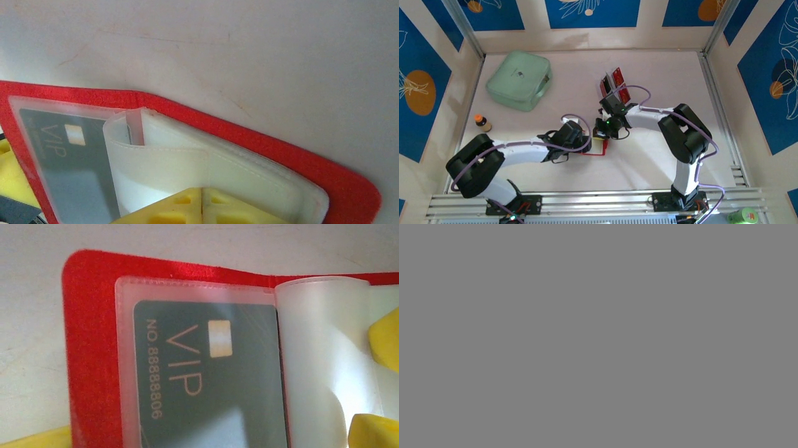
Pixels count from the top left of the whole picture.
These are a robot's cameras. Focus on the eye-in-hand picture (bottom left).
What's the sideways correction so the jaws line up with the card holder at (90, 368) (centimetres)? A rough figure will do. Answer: 3 cm left
